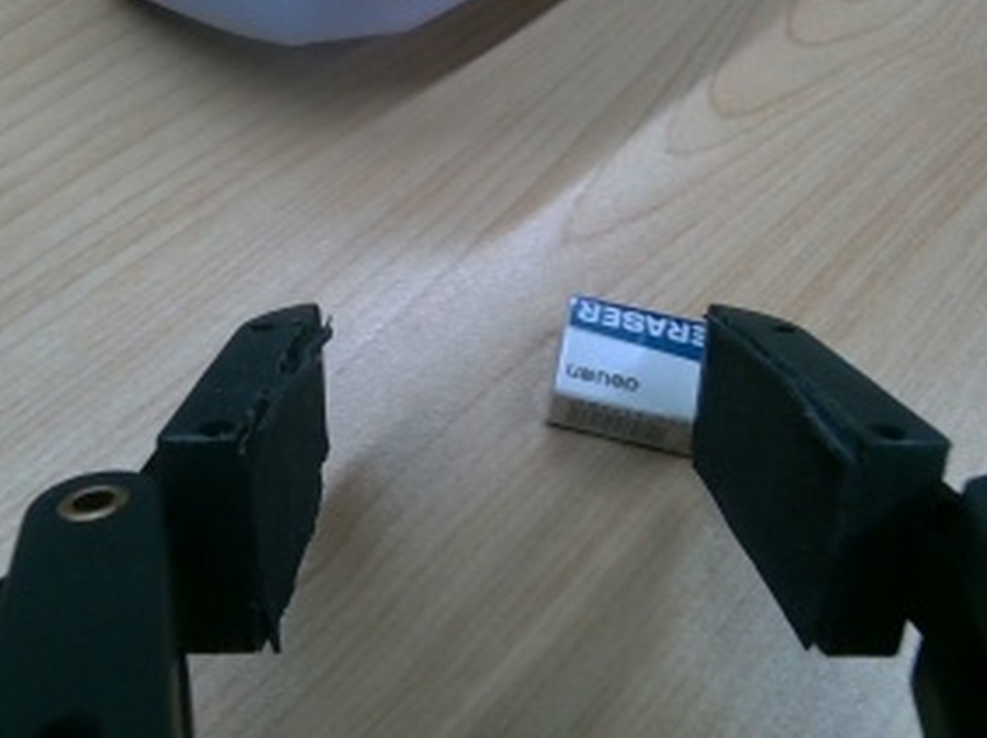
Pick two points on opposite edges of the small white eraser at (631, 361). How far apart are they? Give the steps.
True size ≈ 2.1 cm
Endpoints: (616, 438), (643, 308)
Apparent size = √((643 − 616)² + (438 − 308)²) = 133 px
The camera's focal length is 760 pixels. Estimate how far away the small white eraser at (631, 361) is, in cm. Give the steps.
Depth = focal length × true size ÷ apparent size = 760 × 2.1 ÷ 133 = 12.0 cm
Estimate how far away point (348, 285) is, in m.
0.132
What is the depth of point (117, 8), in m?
0.168
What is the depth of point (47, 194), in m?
0.142
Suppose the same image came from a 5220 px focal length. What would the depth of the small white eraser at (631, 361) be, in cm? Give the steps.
Depth = focal length × true size ÷ apparent size = 5220 × 2.1 ÷ 133 = 82.4 cm
